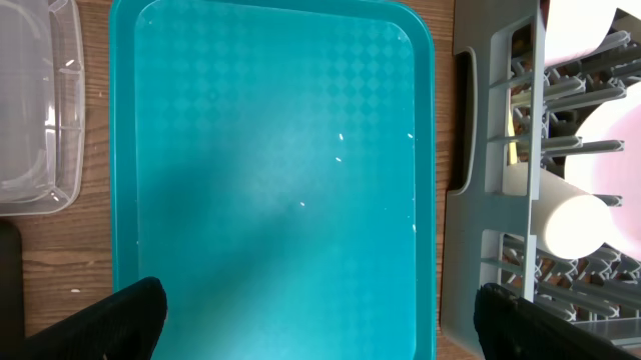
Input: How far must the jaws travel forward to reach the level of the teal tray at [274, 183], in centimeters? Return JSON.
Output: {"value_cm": 20.8}
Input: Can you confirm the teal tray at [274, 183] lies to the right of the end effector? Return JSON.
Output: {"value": false}
